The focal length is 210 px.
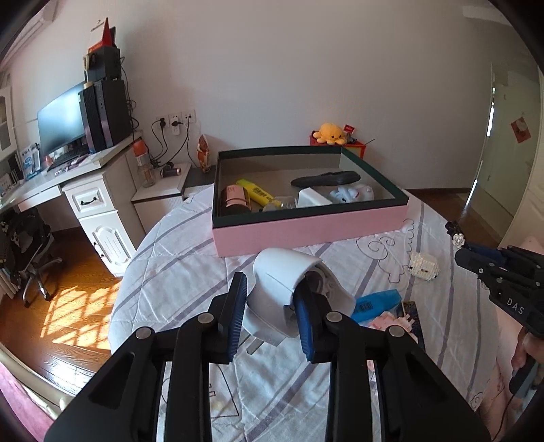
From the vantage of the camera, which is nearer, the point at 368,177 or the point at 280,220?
the point at 280,220

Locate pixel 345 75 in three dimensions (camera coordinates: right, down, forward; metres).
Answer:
(0.531, -0.997, 1.076)

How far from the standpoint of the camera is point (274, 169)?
44.6 cm

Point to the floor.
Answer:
[61, 312]

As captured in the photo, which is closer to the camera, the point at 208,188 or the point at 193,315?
the point at 193,315

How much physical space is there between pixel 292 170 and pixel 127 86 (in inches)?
48.99

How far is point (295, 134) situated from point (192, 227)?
1201 millimetres

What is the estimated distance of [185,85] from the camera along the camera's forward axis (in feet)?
3.206

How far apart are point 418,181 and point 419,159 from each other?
25.8 cm

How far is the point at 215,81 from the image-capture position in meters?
1.003

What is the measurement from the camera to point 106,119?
710mm

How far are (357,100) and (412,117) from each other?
0.614m

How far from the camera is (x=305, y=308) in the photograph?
0.081 meters

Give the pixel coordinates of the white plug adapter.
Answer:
[284, 289]

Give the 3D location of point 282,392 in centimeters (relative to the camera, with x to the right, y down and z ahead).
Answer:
(1.3, 13.7, 12.9)

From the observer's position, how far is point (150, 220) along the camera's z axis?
3.454ft

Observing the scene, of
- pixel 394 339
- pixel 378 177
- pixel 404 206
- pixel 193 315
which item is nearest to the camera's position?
pixel 394 339

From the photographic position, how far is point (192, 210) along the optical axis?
33.7 cm

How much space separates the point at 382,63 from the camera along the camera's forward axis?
1.015 m

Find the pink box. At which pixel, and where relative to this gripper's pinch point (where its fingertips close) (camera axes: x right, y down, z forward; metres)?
(306, 227), offset (0.048, -0.030, 0.122)
